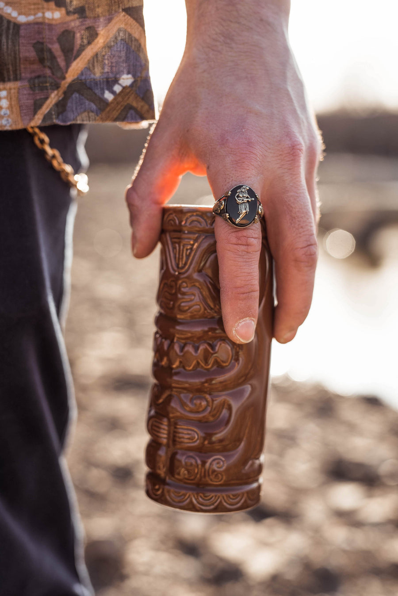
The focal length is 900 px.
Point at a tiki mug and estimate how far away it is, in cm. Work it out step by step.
Pixel: (205, 376)
Edges: (198, 207), (210, 512)
Apparent size = √((210 − 198)² + (512 − 207)²) = 305 px
Physical size ≈ 16.3 cm
Depth = focal length × physical size / apparent size = 900 × 16.3 / 305 = 48.1 cm
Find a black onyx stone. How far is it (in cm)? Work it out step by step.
Pixel: (243, 207)
Edges: (240, 227), (243, 184)
Apparent size = √((243 − 240)² + (227 − 184)²) = 43 px
Physical size ≈ 2.1 cm
Depth = focal length × physical size / apparent size = 900 × 2.1 / 43 = 44.0 cm
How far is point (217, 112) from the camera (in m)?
0.44
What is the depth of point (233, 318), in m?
0.45
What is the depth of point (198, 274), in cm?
47.2
